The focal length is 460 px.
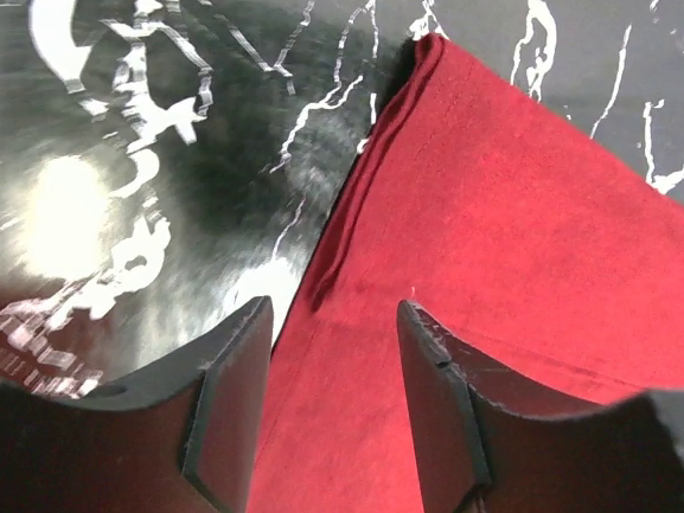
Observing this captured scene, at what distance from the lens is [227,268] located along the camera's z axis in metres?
0.180

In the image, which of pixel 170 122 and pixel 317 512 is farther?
pixel 317 512

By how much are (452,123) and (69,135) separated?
0.446 feet

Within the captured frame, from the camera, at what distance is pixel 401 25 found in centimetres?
17.1

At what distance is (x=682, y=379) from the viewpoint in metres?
0.300

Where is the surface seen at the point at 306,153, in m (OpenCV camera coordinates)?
(-0.014, -0.039, 0.175)

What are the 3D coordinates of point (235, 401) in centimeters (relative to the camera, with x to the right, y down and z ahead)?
(-2.3, 3.1, 9.9)

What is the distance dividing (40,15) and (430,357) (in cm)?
14.9

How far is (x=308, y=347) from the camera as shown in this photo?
202mm

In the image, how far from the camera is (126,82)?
0.488 feet

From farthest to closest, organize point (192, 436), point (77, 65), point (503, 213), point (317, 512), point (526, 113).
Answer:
point (317, 512) > point (503, 213) > point (526, 113) > point (77, 65) > point (192, 436)

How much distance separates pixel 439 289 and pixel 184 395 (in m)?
0.158

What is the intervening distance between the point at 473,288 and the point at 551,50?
0.360 ft

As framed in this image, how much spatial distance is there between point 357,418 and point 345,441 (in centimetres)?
1.3

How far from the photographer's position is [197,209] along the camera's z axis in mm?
169

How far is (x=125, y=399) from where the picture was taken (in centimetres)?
6.8

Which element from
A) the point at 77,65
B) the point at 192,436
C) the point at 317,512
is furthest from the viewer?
the point at 317,512

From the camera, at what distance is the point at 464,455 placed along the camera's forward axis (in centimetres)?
7.5

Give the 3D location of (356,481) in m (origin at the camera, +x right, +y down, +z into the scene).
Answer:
(0.007, 0.116, 0.238)

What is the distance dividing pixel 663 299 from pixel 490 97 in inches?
7.07

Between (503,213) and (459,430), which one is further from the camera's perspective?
(503,213)

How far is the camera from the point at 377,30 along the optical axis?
0.169 m

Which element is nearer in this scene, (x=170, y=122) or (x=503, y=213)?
(x=170, y=122)
